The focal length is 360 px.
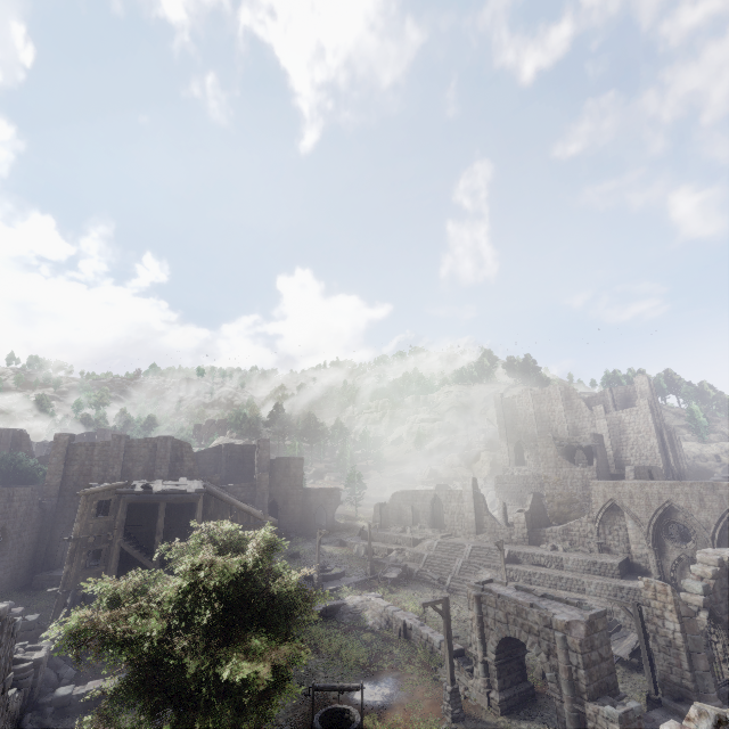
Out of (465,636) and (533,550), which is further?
(533,550)

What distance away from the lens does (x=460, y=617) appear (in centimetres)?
2670

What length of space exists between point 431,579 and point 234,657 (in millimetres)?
29591

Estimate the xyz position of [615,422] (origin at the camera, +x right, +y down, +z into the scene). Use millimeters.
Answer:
(33872, 7757, 49156)

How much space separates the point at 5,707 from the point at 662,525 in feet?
130

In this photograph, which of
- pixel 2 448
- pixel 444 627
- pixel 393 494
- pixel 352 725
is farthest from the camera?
pixel 2 448

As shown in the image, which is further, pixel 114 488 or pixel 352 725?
pixel 114 488

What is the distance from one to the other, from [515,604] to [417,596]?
1624 cm

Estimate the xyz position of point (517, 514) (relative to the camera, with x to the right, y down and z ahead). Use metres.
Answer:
(15.38, 15.04, 36.59)

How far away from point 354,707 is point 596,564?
22.0 m

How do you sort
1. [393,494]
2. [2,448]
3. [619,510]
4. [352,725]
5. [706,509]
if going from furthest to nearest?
1. [2,448]
2. [393,494]
3. [619,510]
4. [706,509]
5. [352,725]

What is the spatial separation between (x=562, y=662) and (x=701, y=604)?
24.7 feet

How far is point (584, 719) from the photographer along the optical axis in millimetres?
13789

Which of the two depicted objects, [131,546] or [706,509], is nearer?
[131,546]

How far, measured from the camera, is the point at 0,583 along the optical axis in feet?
93.9

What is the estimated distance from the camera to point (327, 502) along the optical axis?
178ft

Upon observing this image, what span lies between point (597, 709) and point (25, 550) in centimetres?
4181

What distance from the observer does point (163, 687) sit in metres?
10.3

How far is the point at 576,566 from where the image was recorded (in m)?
29.5

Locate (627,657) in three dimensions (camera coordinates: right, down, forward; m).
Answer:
(14.70, 16.42, 20.41)

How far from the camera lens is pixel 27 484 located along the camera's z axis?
4525 centimetres

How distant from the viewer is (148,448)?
124 ft

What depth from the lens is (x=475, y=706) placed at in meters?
17.2
